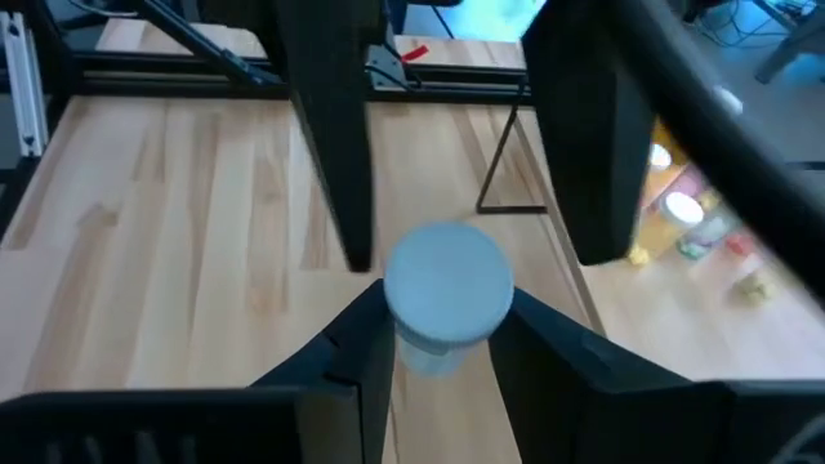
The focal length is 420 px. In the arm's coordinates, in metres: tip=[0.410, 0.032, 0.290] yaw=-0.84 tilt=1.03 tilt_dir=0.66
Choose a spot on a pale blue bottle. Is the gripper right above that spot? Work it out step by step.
Pale blue bottle: pixel (444, 286)
Spot straight below the gripper: (451, 299)
Offset right in the image ≈ -0.006 m
Offset up in the image ≈ -0.010 m (measured in the arm's xy plane; from this camera angle, the point appears above the landing spot)
Image right, in the arm's axes = (cos(yaw), sin(yaw)) = (cos(-0.84), sin(-0.84)) = (0.667, -0.745)
Image up, in the arm's axes = (-sin(yaw), cos(yaw)) = (0.745, 0.667)
Move = offset right · image right + offset up · image up = -0.006 · (0.667, -0.745) + (-0.010) · (0.745, 0.667) = (-0.011, -0.002) m
New position = tip + move = (0.410, 0.032) + (-0.011, -0.002) = (0.399, 0.030) m
Length of the move = √((-0.011)² + (-0.002)²) = 0.011 m
Lined up (within 0.02 m)? 0.011 < 0.02, so yes
